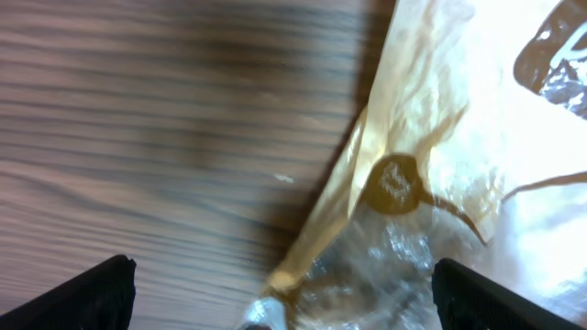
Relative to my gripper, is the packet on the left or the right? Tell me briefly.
From what I can see, right.

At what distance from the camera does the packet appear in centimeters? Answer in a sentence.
It's 12.9 cm away.

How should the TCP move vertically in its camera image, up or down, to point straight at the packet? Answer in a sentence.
Shift up.

